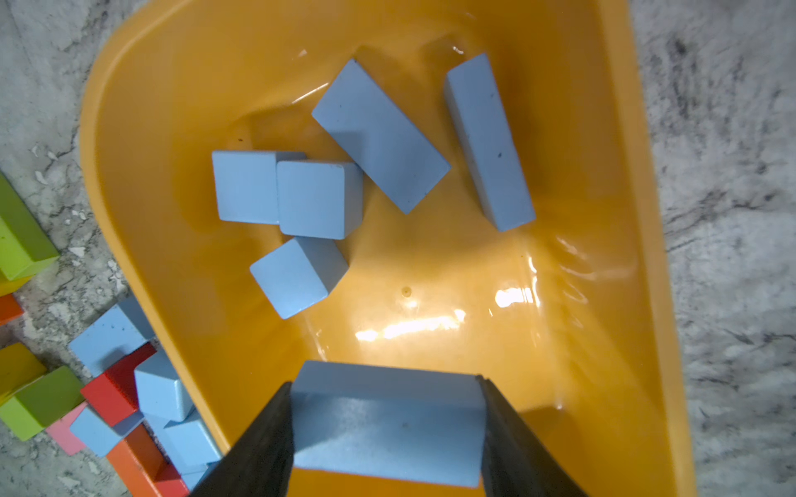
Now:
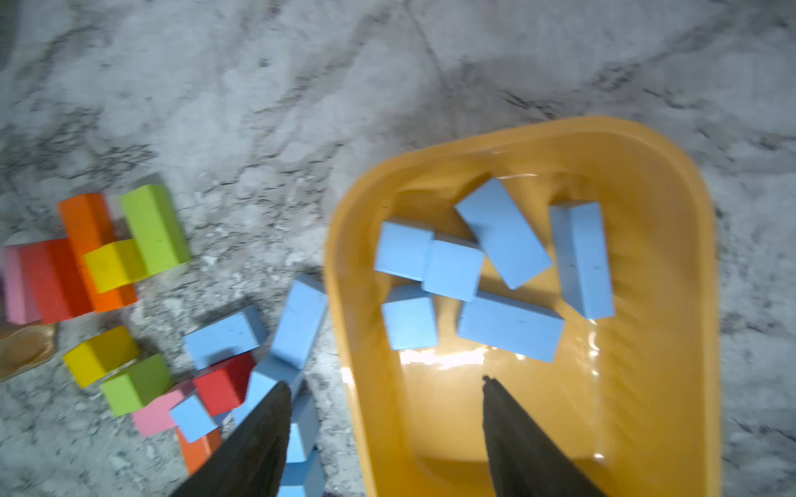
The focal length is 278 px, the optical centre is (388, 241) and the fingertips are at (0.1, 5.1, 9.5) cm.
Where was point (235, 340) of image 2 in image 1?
[121, 337]
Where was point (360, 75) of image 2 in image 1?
out of view
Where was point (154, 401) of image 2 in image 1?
[64, 418]
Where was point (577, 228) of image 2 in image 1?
[462, 101]
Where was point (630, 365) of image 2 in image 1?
[574, 286]
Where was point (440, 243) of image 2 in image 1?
[286, 166]
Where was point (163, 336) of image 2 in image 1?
[63, 347]
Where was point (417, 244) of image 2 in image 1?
[258, 174]
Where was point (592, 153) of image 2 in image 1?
out of view
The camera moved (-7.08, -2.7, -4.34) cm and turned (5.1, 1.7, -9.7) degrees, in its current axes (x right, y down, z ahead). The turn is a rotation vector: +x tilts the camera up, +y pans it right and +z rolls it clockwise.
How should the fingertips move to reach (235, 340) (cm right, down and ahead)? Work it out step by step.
Match in image 1: (121, 337)
Lens distortion: small
Corrected for the turn = (121, 337) rotated by (-5.1, -1.7, 9.7) degrees = (81, 318)
Shift in x = 81 - 235 = -154 px
Pixels from centre = 81 - 388 = -307 px
Depth = (focal length * move right - pixels from centre * move ahead) / shift = (278 * (-7.08) - (-307) * (-4.34)) / (-154) = (-1968.24 - 1332.38) / (-154) = -3300.62 / (-154) = 21.4 cm
Right of the camera: about -11.7 cm
Down from the camera: about 7.1 cm
From the fingertips = (right, down, depth) - fingertips = (-11.7, 7.1, 21.4) - (0.1, 5.1, 9.5) = (-11.8, 2.0, 11.9) cm
Between the fingers? no
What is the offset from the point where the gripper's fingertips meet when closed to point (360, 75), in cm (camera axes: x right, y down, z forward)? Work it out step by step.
Match in image 1: out of view, so can't triangulate
Estimated depth: about 18.6 cm
Right of the camera: about -1.9 cm
Down from the camera: about -10.4 cm
From the fingertips = (right, down, depth) - fingertips = (-1.9, -10.4, 18.6) - (0.1, 5.1, 9.5) = (-2.0, -15.5, 9.1) cm
Between the fingers? no
